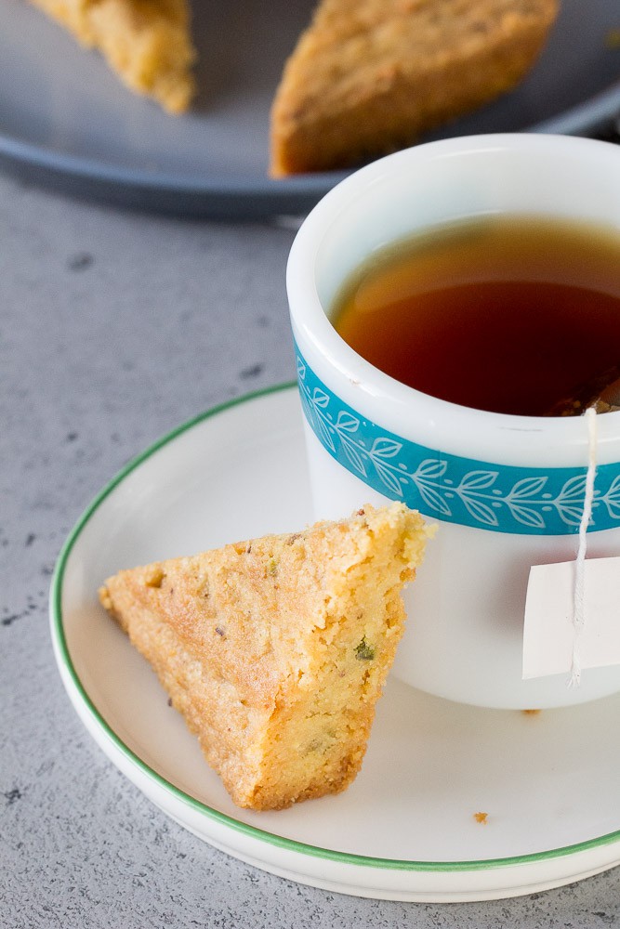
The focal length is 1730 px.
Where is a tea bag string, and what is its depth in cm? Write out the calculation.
Pixel: (583, 548)
Edges: (574, 685), (591, 406)
Apparent span = √((591 - 574)² + (685 - 406)²) = 280 px
Real span ≈ 5.0 cm
Depth = focal length · real span / apparent span = 1730 · 5.0 / 280 = 30.9 cm
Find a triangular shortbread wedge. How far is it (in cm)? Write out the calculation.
Pixel: (278, 646)
Edges: (197, 735), (406, 509)
Apparent span = √((406 - 197)² + (735 - 509)²) = 308 px
Real span ≈ 5.6 cm
Depth = focal length · real span / apparent span = 1730 · 5.6 / 308 = 31.5 cm
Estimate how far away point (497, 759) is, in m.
0.336
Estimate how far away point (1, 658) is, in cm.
38.3
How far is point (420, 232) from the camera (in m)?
0.355
